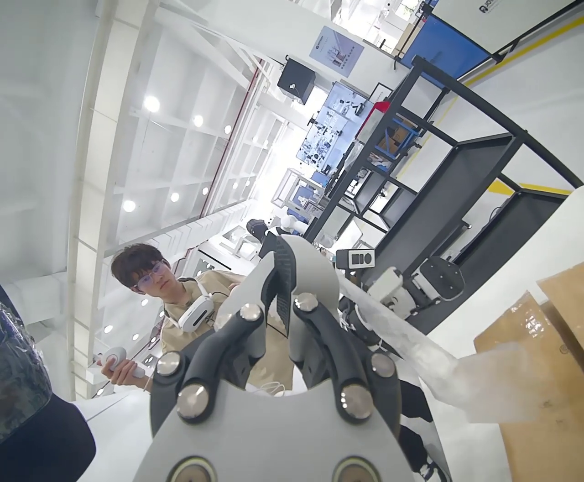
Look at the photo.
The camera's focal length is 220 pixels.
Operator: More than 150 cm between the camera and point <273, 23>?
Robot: Yes.
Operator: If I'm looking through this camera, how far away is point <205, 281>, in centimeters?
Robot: Roughly 101.0 cm.
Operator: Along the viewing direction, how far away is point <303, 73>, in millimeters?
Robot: Roughly 3469 mm.
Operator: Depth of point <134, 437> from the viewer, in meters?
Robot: Roughly 0.304 m.
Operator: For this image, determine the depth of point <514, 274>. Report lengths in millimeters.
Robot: Roughly 485 mm.
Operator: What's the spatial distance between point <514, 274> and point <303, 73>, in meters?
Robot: Roughly 4.215 m.
